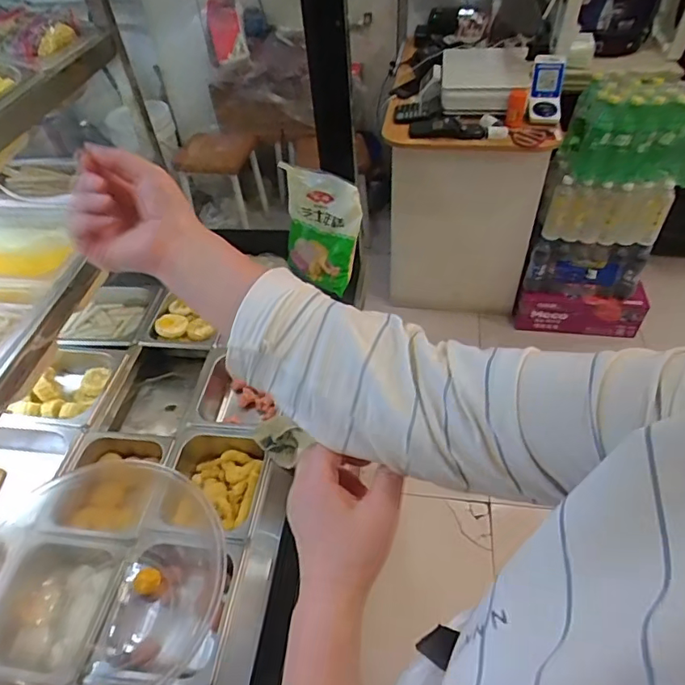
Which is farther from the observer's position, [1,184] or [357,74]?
[357,74]

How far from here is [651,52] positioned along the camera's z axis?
1.626 m

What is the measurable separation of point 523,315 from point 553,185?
505mm

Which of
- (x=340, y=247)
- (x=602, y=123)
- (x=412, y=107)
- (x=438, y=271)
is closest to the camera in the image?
(x=340, y=247)

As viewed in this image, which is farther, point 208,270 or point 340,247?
point 340,247

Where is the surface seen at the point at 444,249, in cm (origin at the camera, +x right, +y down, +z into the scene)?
(35.5, -32.4, 179.7)

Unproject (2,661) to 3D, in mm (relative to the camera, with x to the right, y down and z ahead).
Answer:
(-398, 375, 607)

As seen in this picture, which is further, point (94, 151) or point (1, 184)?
point (1, 184)

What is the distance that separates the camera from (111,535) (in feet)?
2.351

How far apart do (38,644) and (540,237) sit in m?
1.600

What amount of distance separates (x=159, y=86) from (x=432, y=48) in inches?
49.70

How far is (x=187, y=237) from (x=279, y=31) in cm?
211.3

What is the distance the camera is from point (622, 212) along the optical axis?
60.73 inches

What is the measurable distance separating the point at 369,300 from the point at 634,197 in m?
0.919

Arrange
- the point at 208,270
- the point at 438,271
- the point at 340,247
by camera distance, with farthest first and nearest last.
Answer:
the point at 438,271, the point at 340,247, the point at 208,270

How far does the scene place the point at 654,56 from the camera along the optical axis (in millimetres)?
1621

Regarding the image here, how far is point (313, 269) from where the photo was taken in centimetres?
100.0

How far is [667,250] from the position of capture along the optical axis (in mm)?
2019

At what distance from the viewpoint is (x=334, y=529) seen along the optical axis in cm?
33.4

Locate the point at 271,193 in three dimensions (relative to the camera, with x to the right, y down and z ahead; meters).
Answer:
(-0.346, -0.730, 2.533)

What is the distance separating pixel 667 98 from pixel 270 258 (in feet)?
3.657

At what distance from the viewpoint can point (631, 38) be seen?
5.581ft

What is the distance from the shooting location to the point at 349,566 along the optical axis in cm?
32.4
